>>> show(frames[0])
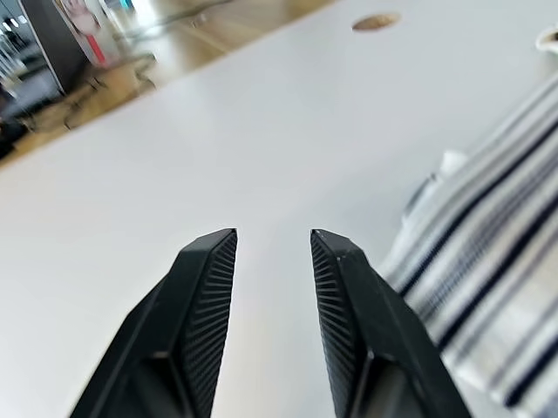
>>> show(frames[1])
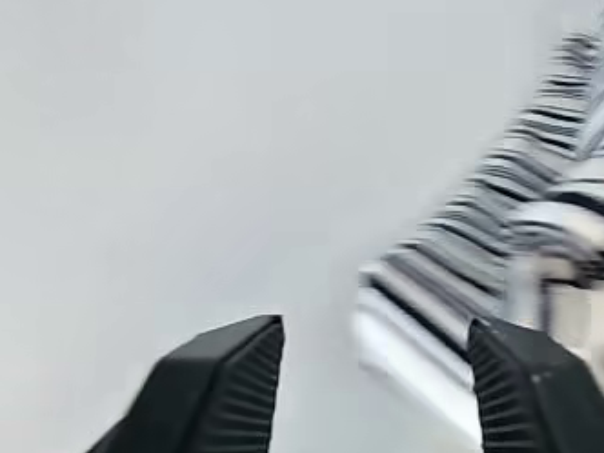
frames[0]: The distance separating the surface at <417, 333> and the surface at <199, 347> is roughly 48 mm.
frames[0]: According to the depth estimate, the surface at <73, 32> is 445 mm from the camera.
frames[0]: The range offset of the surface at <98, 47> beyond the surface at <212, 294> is 401 mm.
